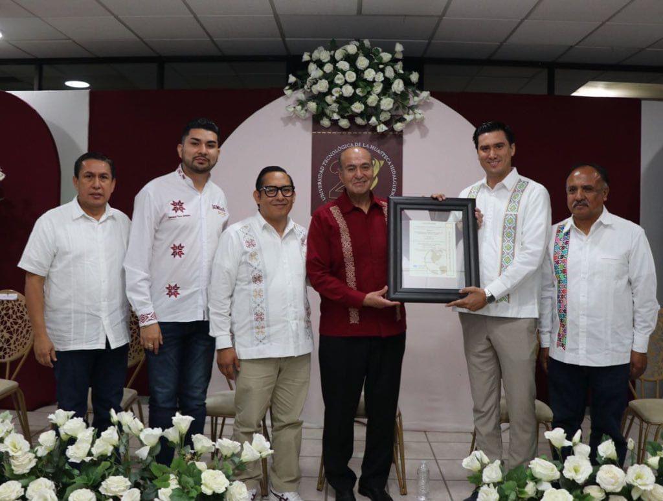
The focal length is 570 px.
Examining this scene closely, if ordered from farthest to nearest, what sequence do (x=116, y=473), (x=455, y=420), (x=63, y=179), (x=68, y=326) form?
(x=63, y=179) > (x=455, y=420) > (x=68, y=326) > (x=116, y=473)

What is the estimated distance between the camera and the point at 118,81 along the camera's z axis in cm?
618

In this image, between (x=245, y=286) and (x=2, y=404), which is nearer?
(x=245, y=286)

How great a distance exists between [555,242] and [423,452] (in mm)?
1713

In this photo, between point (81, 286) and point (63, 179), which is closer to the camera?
point (81, 286)

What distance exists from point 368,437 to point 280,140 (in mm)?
2368

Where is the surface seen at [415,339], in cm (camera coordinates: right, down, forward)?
(63, 66, 425)

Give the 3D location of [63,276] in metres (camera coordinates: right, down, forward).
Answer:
(-1.30, 0.13, 2.78)

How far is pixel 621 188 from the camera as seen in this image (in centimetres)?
499

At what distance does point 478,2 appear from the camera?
4238 mm

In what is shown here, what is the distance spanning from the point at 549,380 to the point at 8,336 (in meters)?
3.59

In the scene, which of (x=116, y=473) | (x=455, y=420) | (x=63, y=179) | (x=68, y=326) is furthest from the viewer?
(x=63, y=179)

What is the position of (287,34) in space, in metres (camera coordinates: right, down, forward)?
(-0.38, -1.86, 4.92)

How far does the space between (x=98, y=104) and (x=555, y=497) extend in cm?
497

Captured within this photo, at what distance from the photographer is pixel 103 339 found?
279 cm

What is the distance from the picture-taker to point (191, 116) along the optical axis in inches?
201

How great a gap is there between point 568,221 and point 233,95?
3.21 m

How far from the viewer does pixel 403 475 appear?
3.17 metres

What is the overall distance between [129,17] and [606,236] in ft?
12.9

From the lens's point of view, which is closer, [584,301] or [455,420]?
[584,301]

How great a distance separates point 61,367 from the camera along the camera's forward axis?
110 inches

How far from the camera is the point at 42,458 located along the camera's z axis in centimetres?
162

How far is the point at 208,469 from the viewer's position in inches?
59.7
